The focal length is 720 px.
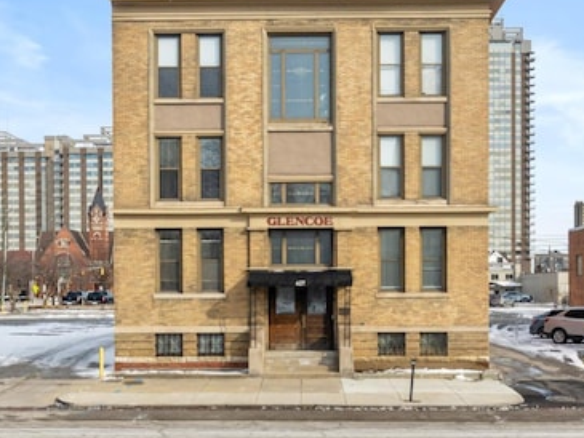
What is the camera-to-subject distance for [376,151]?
23505mm

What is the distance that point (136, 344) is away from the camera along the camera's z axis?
23.3 meters

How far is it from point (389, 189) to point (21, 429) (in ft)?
44.2

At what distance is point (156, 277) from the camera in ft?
77.1

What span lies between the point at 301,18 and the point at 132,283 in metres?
10.3

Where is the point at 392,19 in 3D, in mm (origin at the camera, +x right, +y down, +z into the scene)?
(3300, -6504, 23685)

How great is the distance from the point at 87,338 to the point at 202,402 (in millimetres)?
20110

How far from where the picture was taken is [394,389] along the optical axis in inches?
798

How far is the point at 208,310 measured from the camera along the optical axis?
23.3 metres

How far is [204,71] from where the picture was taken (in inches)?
946

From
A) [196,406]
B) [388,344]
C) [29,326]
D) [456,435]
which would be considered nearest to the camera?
[456,435]

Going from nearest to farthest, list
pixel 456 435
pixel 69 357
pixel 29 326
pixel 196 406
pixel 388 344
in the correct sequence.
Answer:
1. pixel 456 435
2. pixel 196 406
3. pixel 388 344
4. pixel 69 357
5. pixel 29 326

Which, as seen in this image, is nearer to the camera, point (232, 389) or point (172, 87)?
point (232, 389)

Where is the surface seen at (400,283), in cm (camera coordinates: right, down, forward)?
(358, 213, 2338)

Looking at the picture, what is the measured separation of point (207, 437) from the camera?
1438 cm

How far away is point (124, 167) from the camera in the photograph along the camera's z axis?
23566 millimetres

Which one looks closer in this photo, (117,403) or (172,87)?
(117,403)

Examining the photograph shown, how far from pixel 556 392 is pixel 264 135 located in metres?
12.0

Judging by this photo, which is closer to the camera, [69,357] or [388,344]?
[388,344]

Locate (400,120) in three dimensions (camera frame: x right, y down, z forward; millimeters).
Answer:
(3568, -3217, 23573)

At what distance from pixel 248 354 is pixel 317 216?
498 cm

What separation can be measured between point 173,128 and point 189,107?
866mm

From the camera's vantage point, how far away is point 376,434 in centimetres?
1474
